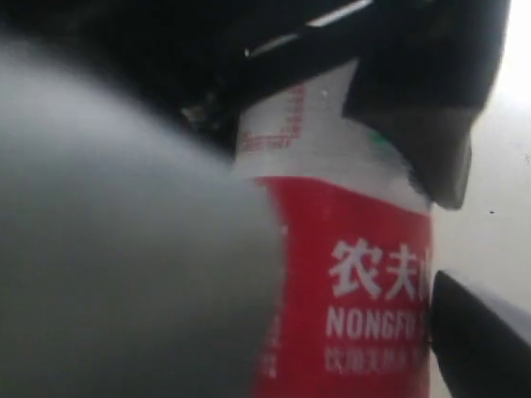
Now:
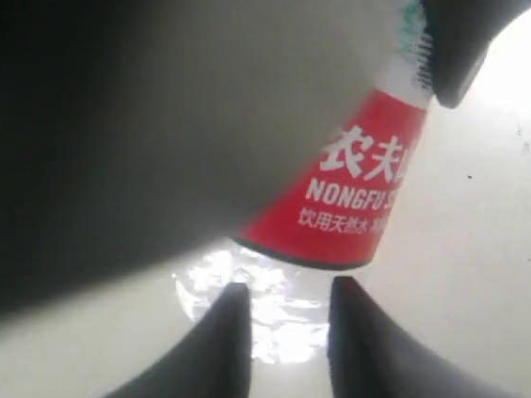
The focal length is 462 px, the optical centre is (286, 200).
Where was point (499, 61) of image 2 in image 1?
[492, 108]
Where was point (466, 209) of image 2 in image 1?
[499, 250]
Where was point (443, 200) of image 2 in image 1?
[476, 247]
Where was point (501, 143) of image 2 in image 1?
[514, 180]
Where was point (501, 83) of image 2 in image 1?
[499, 126]
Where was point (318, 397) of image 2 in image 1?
out of view
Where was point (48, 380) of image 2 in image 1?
out of view
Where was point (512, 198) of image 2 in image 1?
out of view
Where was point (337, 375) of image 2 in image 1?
on the gripper
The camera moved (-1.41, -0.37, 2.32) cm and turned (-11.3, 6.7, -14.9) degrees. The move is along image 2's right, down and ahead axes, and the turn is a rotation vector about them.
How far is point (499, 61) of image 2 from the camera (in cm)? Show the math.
In image 1: (492, 108)
Lens distortion: small
Corrected for the turn = (492, 108) rotated by (11.3, -6.7, 14.9) degrees = (467, 67)
Parallax in x = 467 - 499 = -32 px
Pixels from centre = 467 - 286 = 181 px
Depth = (focal length * move right - pixels from centre * move ahead) / parallax = (462 * (-1.41) - 181 * 2.32) / (-32) = (-651.42 - 419.92) / (-32) = -1071.34 / (-32) = 33.5 cm
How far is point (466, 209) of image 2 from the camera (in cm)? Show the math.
In image 1: (499, 250)
Lens distortion: small
Corrected for the turn = (499, 250) rotated by (11.3, -6.7, 14.9) degrees = (428, 203)
Parallax in x = 428 - 466 = -38 px
Pixels from centre = 428 - 286 = 142 px
Depth = (focal length * move right - pixels from centre * move ahead) / parallax = (462 * (-1.41) - 142 * 2.32) / (-38) = (-651.42 - 329.44) / (-38) = -980.86 / (-38) = 25.8 cm
